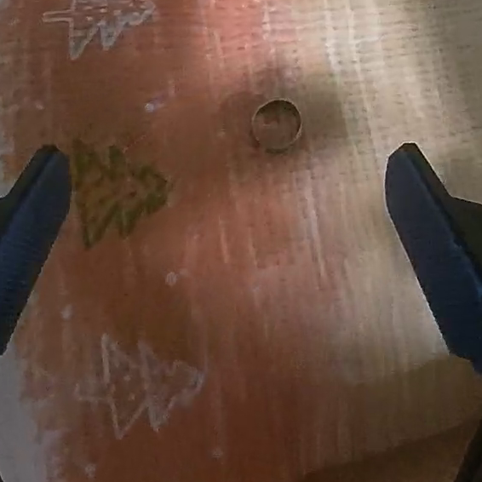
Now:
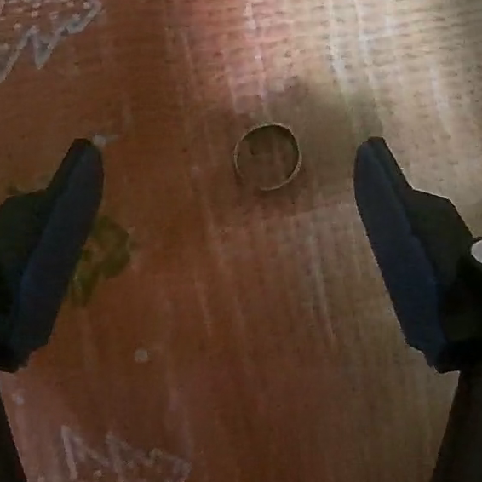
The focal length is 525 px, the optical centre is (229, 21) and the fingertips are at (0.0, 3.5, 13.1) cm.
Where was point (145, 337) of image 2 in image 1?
[175, 263]
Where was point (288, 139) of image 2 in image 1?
[293, 112]
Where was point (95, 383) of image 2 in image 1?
[132, 300]
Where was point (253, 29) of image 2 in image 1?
[269, 31]
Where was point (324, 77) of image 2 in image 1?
[322, 69]
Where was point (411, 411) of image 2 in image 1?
[390, 342]
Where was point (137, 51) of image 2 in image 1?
[180, 43]
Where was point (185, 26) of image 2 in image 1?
[217, 27]
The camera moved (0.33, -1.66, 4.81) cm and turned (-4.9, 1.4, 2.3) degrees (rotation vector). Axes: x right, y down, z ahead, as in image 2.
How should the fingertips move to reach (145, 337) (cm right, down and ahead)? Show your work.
Match in image 1: (175, 263)
Lens distortion: too large to triangulate
Estimated depth ≈ 11.9 cm
Right of the camera ≈ -2.2 cm
Down from the camera ≈ 8.3 cm
Offset = (right, down, depth) - fingertips = (-2.2, 8.3, 11.9) - (0.0, 3.5, 13.1) = (-2.2, 4.8, -1.2) cm
Would the fingertips close on that exact spot? no
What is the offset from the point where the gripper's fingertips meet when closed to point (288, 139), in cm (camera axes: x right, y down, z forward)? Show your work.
Match in image 1: (293, 112)
Lens distortion: small
With the camera's turn undone = (293, 112) rotated by (4.9, -1.4, -2.3) degrees = (282, 64)
Parallax in y = 64 - 139 = -75 px
Pixels from centre = 64 - 21 = 43 px
Depth = (focal length × move down - pixels from centre × move ahead) / parallax = (525 × (-1.66) - 43 × 4.81) / (-75) = (-871.5 - 206.83) / (-75) = -1078.33 / (-75) = 14.4 cm
Right of the camera = (x - centre x) × depth / focal length = (288 - 229) × 14.4 / 525 = 1.6 cm
Down from the camera = (y - centre y) × depth / focal length = (139 - 21) × 14.4 / 525 = 3.2 cm
Offset = (right, down, depth) - fingertips = (1.6, 3.2, 14.4) - (0.0, 3.5, 13.1) = (1.6, -0.3, 1.3) cm
Would the fingertips close on that exact spot? maybe
